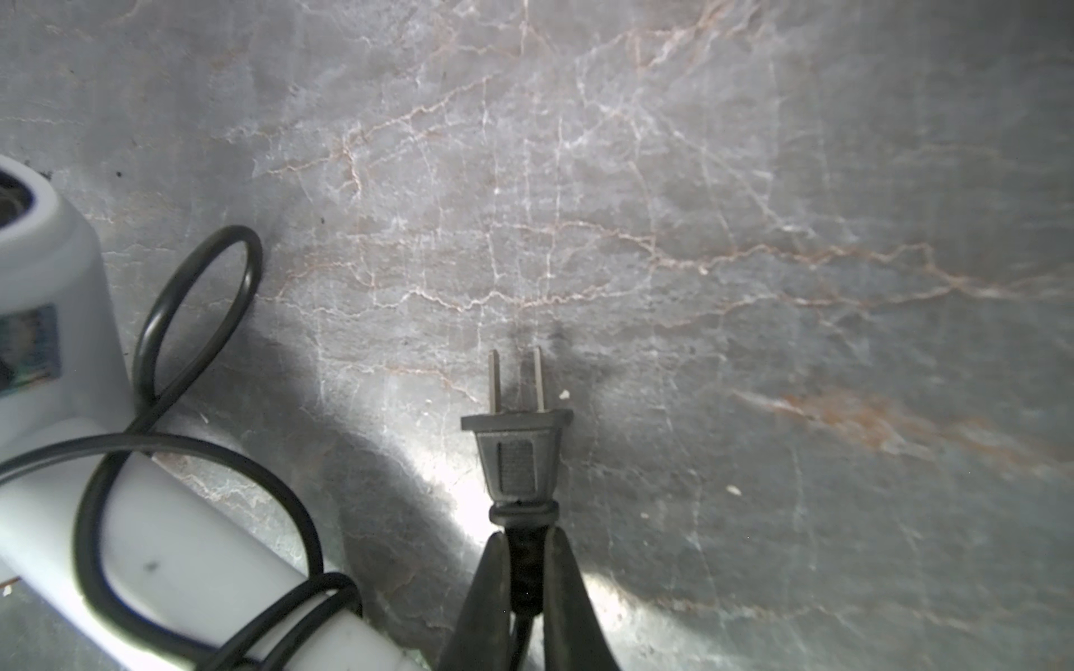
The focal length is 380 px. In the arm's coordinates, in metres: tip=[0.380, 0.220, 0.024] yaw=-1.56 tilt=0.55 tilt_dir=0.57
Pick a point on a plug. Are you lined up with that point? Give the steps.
Plug: at (518, 453)
Spot straight below the gripper: (528, 547)
Gap right in the image ≈ -0.002 m
Gap up in the image ≈ 0.024 m
Image right, in the arm's axes = (cos(yaw), sin(yaw)) = (cos(-1.56), sin(-1.56)) = (0.011, -1.000)
Image up, in the arm's axes = (-sin(yaw), cos(yaw)) = (1.000, 0.011)
Move = gap right × image right + gap up × image up = -0.002 × (0.011, -1.000) + 0.024 × (1.000, 0.011) = (0.024, 0.002) m
Target = tip + move = (0.380, 0.220) + (0.024, 0.002) = (0.404, 0.222) m
Length of the move = √(0.024² + 0.002²) = 0.024 m
Lined up (within 0.02 m)? 0.024 ≥ 0.02, so no
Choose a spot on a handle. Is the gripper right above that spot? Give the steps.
Handle: at (174, 558)
Spot straight below the gripper: (528, 547)
Gap right in the image ≈ -0.090 m
Gap up in the image ≈ -0.005 m
Image right, in the arm's axes = (cos(yaw), sin(yaw)) = (cos(-1.56), sin(-1.56)) = (0.011, -1.000)
Image up, in the arm's axes = (-sin(yaw), cos(yaw)) = (1.000, 0.011)
Move = gap right × image right + gap up × image up = -0.090 × (0.011, -1.000) + (-0.005) × (1.000, 0.011) = (-0.006, 0.090) m
Target = tip + move = (0.380, 0.220) + (-0.006, 0.090) = (0.374, 0.310) m
Length of the move = √((-0.006)² + 0.090²) = 0.090 m
Lined up (within 0.02 m)? 0.090 ≥ 0.02, so no
